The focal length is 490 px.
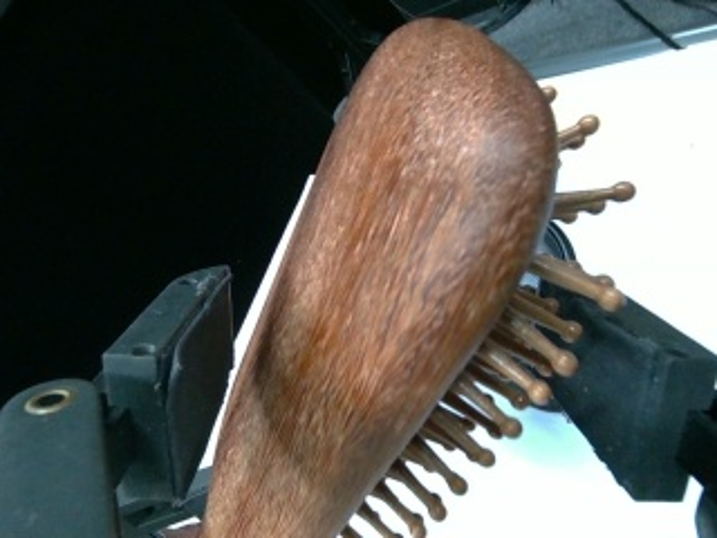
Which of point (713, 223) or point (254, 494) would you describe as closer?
point (254, 494)

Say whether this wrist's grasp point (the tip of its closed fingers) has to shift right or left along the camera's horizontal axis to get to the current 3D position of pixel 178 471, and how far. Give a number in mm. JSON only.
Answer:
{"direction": "left", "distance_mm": 34}

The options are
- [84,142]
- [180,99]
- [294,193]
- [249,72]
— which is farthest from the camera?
[294,193]

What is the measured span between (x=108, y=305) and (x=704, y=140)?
121.5 centimetres

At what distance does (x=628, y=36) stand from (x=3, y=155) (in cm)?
144.4

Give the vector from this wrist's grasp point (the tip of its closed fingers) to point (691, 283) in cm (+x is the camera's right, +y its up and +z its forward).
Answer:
(18.0, -0.2, 16.3)

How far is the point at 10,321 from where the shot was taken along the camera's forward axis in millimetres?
1038

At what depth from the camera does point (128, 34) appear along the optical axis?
111.8 centimetres

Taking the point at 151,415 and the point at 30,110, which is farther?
the point at 30,110

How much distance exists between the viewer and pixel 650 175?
1.041 ft

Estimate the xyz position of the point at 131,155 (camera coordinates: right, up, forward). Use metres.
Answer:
(-0.554, 0.276, 1.162)

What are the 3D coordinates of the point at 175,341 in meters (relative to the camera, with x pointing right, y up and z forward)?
(-0.030, -0.012, 0.079)

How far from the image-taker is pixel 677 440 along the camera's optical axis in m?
0.07

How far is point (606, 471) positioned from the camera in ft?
0.87

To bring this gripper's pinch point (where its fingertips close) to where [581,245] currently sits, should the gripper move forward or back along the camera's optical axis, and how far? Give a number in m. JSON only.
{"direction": "forward", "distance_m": 0.216}

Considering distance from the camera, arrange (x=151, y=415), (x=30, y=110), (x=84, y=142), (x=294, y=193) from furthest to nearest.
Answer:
(x=294, y=193) → (x=84, y=142) → (x=30, y=110) → (x=151, y=415)

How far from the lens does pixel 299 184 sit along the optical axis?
152.7 cm

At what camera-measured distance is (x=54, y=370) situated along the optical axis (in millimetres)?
1113

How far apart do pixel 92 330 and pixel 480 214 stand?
128.0cm

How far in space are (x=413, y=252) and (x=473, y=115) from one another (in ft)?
0.08

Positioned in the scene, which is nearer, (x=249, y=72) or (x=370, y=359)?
(x=370, y=359)

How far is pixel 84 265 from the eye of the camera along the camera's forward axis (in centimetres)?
112.4

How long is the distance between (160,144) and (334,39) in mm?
582

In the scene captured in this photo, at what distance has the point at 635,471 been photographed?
76mm

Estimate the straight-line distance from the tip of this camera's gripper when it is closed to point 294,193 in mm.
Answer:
1440

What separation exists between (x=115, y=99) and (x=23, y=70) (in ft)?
0.62

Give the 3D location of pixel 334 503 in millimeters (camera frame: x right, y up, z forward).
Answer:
(-5, -45, 93)
